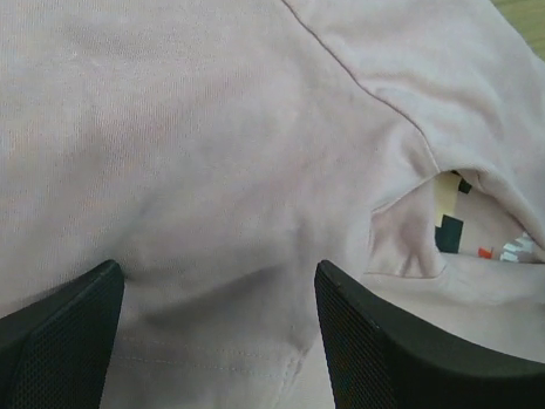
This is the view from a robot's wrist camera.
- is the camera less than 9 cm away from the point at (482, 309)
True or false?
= false
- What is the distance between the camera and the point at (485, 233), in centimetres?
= 23.3
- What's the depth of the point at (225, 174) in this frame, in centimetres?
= 16.1
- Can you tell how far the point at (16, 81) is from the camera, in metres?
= 0.133
